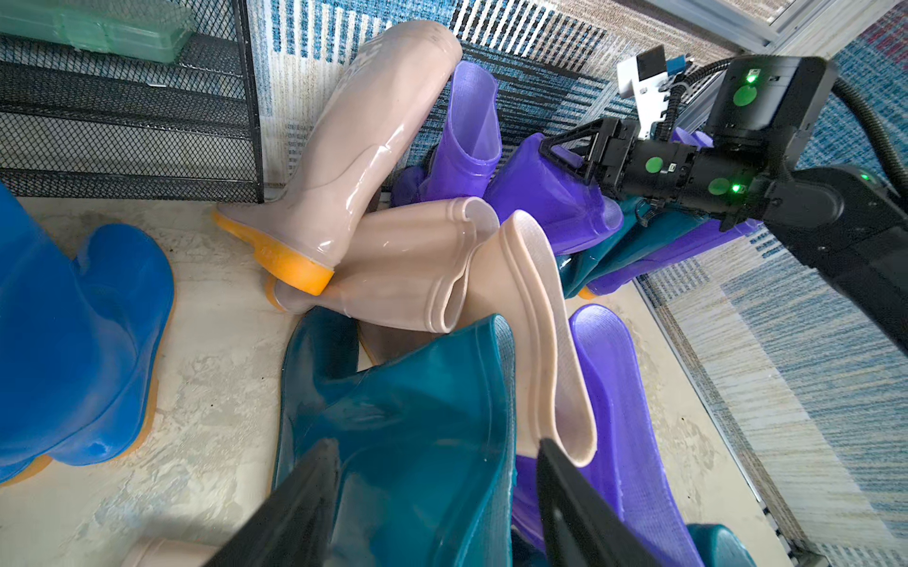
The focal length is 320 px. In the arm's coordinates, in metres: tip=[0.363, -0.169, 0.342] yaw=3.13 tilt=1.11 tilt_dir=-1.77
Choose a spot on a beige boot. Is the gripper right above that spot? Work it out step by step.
Beige boot: at (298, 229)
Spot straight below the gripper: (336, 496)
Gap right in the image ~ -0.083 m
Gap up in the image ~ 0.192 m
Image right, in the arm's axes = (cos(yaw), sin(yaw)) = (cos(3.13), sin(3.13)) = (-1.000, 0.012)
Image up, in the arm's axes = (-sin(yaw), cos(yaw)) = (-0.012, -1.000)
Move = gap right * image right + gap up * image up = -0.083 * (-1.000, 0.012) + 0.192 * (-0.012, -1.000) = (0.081, -0.193) m
Goal = tip + move = (0.363, -0.169) + (0.081, -0.193) = (0.444, -0.362) m
Distance to move = sqrt(0.081**2 + (-0.193)**2) = 0.209 m
Lined up (within 0.02 m)? 0.209 >= 0.02, so no
